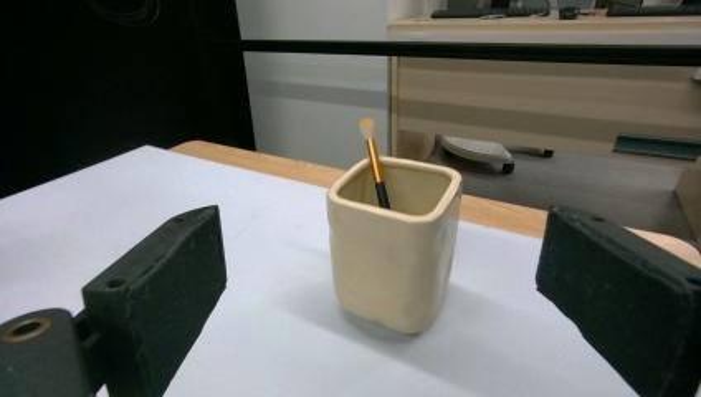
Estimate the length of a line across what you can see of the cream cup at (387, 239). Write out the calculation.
True size ≈ 12.7 cm
Edges: (358, 316), (418, 162)
Size in pixels = √((418 − 358)² + (316 − 162)²) = 165 px
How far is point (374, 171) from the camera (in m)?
0.28
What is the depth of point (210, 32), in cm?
145.9
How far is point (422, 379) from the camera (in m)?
0.24
